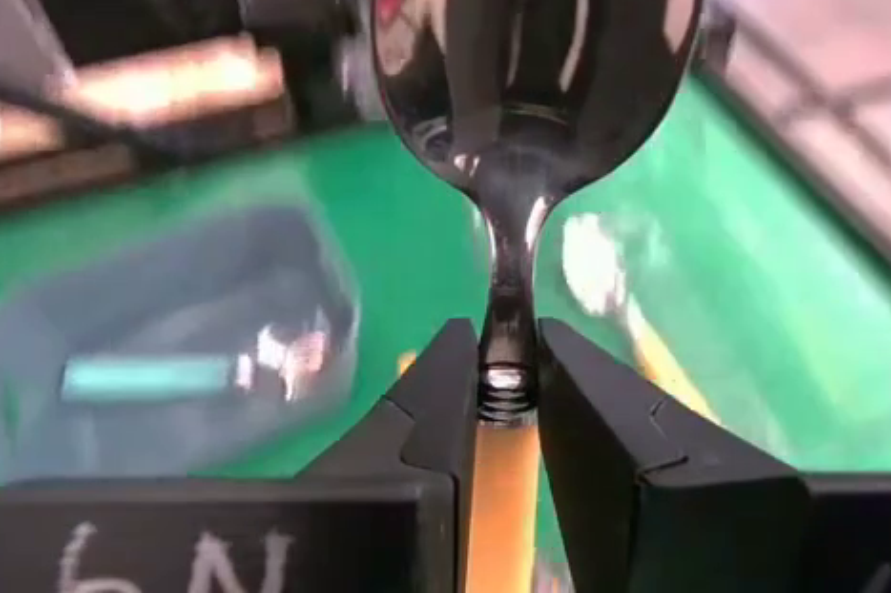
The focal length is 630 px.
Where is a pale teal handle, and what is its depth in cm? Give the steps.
Location: (103, 376)
Edge pixels: (63, 379), (233, 379)
Span in pixels = 233 - 63 = 170 px
Real span ≈ 11.0 cm
Depth = focal length * real span / span in pixels = 630 * 11.0 / 170 = 40.8 cm
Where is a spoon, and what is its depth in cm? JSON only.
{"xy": [535, 8], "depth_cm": 8.6}
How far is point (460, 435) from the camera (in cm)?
6.7
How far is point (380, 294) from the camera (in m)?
0.46
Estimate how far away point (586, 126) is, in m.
0.09
